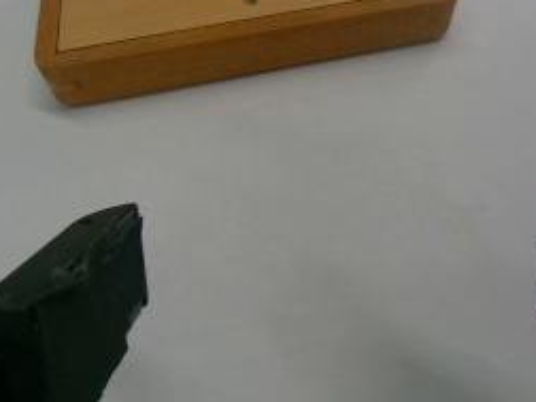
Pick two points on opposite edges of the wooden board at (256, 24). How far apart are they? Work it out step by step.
True size ≈ 17.3 cm
Endpoints: (39, 24), (447, 24)
Size in the image = 447 - 39 = 408 px
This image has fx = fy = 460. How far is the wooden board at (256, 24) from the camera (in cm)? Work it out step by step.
Distance from the camera = focal length × true size / size in the image = 460 × 17.3 / 408 = 19.5 cm
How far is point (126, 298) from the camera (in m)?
0.084
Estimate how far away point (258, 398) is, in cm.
12.7
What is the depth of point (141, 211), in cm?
16.3
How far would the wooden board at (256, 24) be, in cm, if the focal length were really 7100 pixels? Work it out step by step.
Distance from the camera = focal length × true size / size in the image = 7100 × 17.3 / 408 = 301.1 cm
